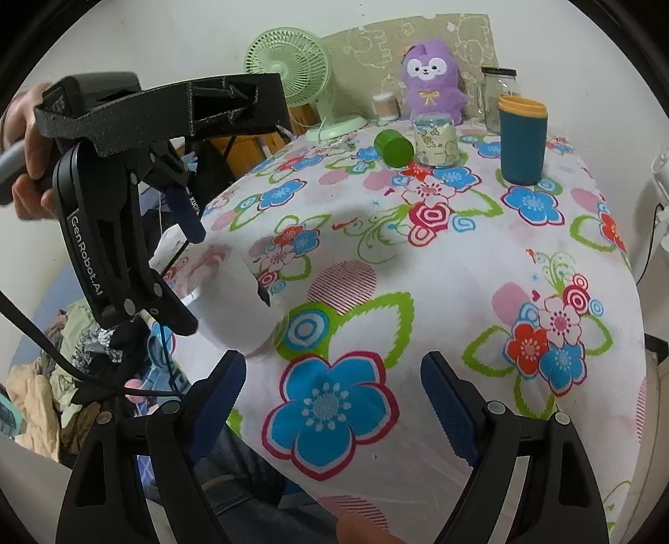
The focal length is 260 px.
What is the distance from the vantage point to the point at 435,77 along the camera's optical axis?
14.66 inches

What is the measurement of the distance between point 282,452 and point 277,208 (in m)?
0.322

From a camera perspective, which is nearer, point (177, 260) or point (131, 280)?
point (131, 280)

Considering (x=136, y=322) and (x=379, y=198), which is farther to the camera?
(x=136, y=322)

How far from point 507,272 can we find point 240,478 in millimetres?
418

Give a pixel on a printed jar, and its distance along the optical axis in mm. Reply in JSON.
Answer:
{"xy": [434, 140], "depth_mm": 281}

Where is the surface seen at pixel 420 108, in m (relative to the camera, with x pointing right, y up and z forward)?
(0.188, 0.384, 0.438)

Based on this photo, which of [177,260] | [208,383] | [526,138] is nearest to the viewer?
[208,383]

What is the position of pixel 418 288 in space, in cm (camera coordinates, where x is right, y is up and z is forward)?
(6.6, -0.2, 19.3)

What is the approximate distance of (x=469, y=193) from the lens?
25.4 cm

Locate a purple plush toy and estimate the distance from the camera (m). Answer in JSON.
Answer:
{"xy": [432, 80], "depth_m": 0.379}

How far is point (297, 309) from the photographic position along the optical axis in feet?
0.712

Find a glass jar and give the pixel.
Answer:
(498,89)

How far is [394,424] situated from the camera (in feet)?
0.433

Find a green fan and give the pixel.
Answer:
[289, 62]

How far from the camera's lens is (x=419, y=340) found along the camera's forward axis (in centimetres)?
16.4

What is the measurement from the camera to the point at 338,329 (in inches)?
7.49

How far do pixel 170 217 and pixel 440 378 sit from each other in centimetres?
124.7

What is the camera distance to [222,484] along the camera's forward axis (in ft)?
0.835

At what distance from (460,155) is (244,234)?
347mm

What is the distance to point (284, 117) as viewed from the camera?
0.080m
